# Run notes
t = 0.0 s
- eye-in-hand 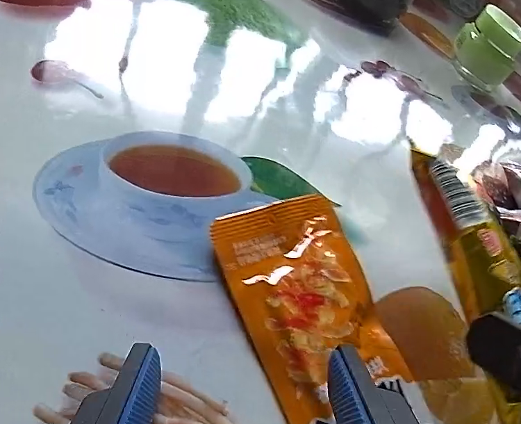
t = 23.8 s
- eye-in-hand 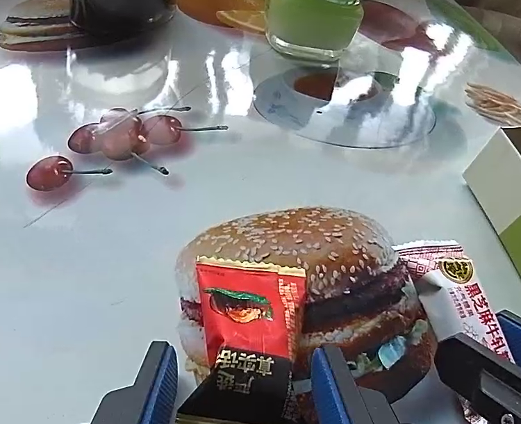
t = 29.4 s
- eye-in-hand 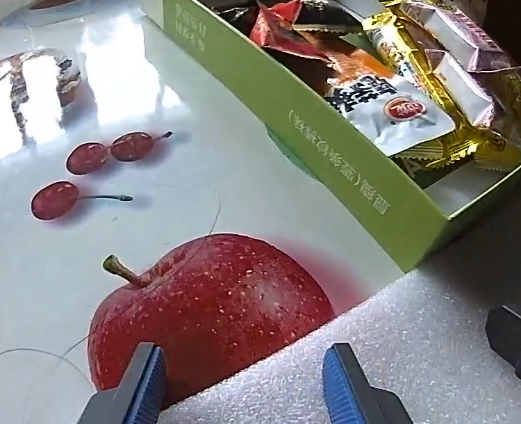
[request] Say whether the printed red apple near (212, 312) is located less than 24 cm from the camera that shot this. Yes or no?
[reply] Yes
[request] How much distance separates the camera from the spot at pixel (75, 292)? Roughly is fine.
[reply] 13 cm
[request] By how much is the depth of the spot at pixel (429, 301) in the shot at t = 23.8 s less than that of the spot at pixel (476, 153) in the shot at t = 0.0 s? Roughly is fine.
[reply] 12 cm
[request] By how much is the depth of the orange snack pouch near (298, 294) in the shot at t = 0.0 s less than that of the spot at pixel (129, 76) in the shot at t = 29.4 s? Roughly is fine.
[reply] 7 cm
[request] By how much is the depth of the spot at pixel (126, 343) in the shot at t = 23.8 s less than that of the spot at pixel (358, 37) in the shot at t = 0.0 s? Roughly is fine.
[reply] 17 cm
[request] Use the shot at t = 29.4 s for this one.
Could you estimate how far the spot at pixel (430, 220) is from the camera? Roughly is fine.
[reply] 14 cm
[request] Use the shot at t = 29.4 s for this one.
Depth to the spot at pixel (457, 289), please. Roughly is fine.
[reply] 15 cm
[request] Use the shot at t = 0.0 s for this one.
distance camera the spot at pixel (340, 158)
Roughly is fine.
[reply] 20 cm
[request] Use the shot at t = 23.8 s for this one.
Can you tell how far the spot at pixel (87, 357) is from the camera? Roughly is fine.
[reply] 12 cm
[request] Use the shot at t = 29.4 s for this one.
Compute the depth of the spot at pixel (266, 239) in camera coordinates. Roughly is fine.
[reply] 16 cm
